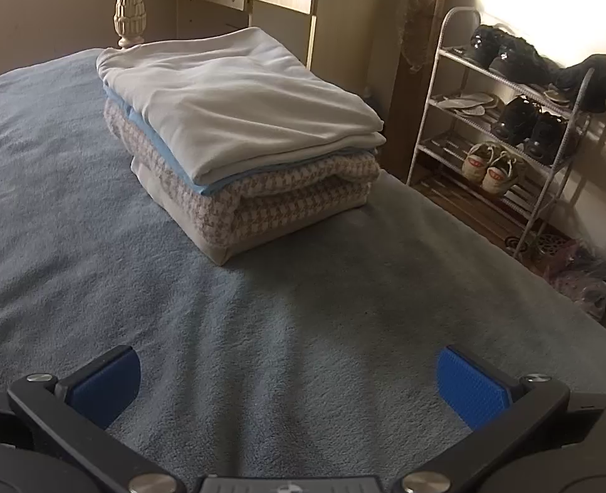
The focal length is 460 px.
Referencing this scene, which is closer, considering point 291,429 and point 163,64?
point 291,429

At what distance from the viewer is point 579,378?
0.40 metres

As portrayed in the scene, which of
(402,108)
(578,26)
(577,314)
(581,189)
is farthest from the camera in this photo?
(402,108)

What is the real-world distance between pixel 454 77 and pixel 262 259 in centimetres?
110.4

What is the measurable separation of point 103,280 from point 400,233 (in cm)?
33.8

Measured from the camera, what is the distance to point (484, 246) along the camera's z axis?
55.5 cm

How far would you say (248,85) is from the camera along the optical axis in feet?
1.50

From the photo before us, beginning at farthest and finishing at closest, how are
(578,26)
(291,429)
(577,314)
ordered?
(578,26) → (577,314) → (291,429)

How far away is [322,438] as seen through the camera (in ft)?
1.09

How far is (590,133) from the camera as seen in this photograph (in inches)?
43.79

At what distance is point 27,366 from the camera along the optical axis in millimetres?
352

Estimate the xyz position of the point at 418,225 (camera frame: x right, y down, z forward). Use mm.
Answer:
(143, -26, 567)

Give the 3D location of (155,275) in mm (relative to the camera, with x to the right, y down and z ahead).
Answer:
(-146, 29, 446)

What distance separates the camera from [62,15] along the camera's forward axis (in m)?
1.36

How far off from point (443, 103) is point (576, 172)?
0.45 metres

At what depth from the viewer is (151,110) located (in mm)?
412

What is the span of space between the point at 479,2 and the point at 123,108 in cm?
117.7

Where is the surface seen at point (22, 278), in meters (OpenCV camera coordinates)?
(-0.289, 0.033, 0.419)

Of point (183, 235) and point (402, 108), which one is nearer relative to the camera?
point (183, 235)

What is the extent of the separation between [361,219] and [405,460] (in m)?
0.31

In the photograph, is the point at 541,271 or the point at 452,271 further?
the point at 541,271

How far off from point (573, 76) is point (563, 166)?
0.778ft

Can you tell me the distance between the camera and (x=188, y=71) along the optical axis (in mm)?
491
